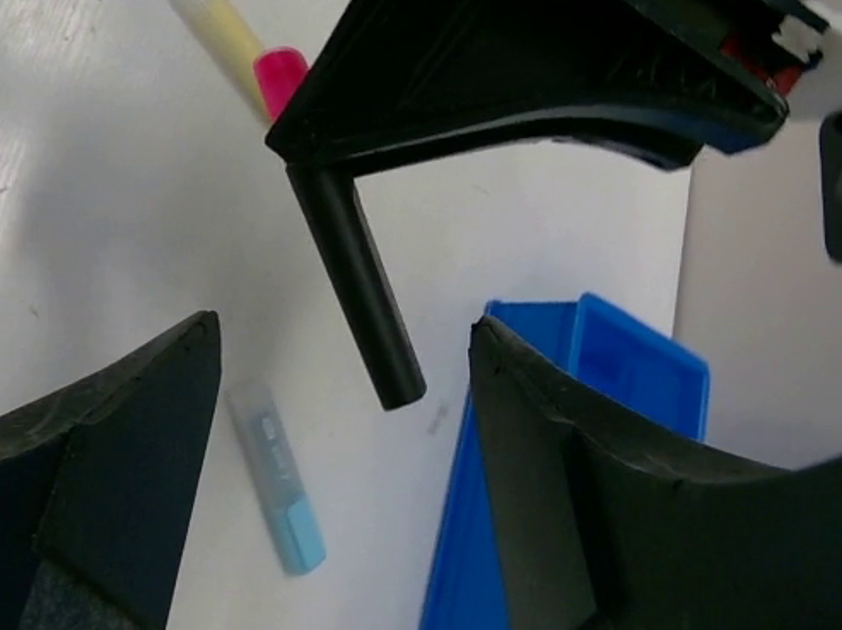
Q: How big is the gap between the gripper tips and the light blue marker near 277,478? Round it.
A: 25 centimeters
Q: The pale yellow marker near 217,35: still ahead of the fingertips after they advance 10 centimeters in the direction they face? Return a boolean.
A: true
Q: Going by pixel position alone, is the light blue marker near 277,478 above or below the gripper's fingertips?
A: below
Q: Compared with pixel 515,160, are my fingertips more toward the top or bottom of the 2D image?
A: bottom
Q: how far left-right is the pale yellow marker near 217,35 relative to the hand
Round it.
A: left by 8 centimeters
